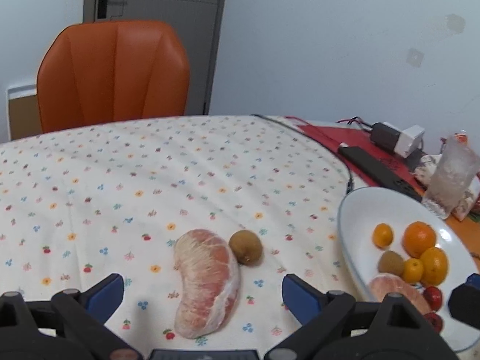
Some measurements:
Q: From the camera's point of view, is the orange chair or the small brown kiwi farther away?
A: the orange chair
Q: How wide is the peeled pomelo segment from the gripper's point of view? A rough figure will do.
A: about 0.04 m
